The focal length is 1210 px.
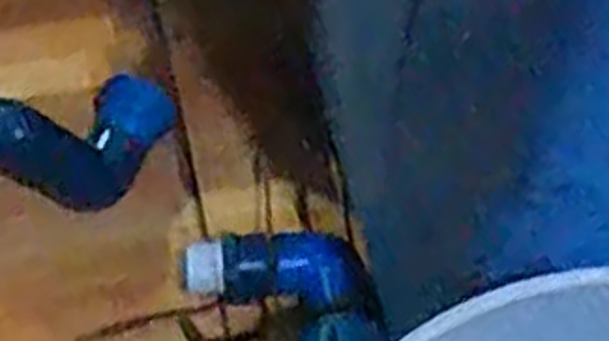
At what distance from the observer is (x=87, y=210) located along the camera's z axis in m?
0.796

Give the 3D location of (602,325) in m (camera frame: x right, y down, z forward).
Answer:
(0.109, 0.056, 0.447)

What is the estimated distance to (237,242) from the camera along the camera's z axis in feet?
2.464

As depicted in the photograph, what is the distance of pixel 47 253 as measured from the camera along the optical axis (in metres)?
0.786

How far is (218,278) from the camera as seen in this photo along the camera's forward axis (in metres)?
0.751

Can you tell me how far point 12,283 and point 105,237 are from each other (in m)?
0.068

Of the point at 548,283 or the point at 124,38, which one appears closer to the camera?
the point at 548,283

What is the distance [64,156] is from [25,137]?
28 millimetres

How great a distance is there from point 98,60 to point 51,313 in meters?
0.186

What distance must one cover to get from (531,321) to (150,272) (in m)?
0.380

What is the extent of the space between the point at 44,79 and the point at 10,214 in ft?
0.352

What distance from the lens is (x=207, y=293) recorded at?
2.476 feet

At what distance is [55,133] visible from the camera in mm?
786

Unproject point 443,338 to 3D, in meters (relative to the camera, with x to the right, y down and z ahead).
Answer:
(0.050, 0.061, 0.440)

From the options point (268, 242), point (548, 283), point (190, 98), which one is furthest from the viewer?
point (190, 98)

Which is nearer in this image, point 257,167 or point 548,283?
point 548,283

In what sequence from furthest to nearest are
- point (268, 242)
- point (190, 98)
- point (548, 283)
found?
point (190, 98)
point (268, 242)
point (548, 283)

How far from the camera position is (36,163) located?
79.2 cm

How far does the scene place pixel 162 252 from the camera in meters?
0.781

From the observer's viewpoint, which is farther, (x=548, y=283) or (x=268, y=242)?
(x=268, y=242)

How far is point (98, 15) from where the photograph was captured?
0.857 m

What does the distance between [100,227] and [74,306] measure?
5.5 centimetres

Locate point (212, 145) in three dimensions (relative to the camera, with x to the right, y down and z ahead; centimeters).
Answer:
(-6.1, -1.7, 81.0)
